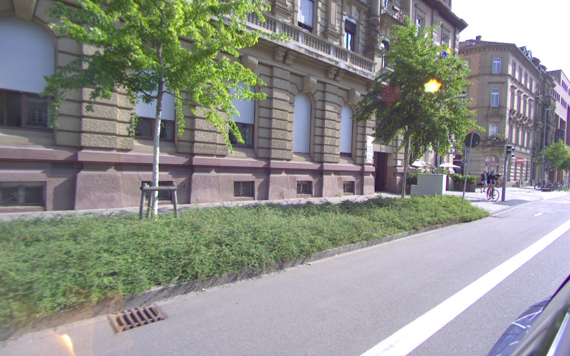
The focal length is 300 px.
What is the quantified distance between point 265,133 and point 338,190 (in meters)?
5.11

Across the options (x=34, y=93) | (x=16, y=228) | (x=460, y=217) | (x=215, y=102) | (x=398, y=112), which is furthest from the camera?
(x=398, y=112)

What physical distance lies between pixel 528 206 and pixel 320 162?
10323 millimetres

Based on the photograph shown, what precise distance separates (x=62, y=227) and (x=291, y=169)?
10.1 metres

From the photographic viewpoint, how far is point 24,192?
7808 millimetres

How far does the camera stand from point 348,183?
645 inches

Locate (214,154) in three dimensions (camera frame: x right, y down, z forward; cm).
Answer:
(-262, -85, 1101)

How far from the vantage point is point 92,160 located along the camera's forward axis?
8443 mm

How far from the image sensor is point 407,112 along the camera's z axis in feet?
35.2

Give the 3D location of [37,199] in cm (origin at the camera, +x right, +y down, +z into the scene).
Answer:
(-667, 57, 798)

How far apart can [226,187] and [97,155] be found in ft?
14.3

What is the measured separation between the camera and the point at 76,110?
8.31 metres

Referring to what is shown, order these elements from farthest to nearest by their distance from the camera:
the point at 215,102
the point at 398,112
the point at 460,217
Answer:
the point at 398,112 → the point at 460,217 → the point at 215,102

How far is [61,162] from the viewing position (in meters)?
8.22

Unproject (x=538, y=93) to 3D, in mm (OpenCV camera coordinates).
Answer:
(36155, -11582, 42895)

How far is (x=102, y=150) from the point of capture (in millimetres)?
8664

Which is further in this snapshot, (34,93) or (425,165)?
(425,165)

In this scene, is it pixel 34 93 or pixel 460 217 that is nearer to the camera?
pixel 34 93

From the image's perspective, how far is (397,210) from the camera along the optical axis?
8.67m

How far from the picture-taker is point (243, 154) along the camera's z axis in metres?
12.0

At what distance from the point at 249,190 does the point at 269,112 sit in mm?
3290

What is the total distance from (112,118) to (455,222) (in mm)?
10943

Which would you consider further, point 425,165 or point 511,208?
point 425,165
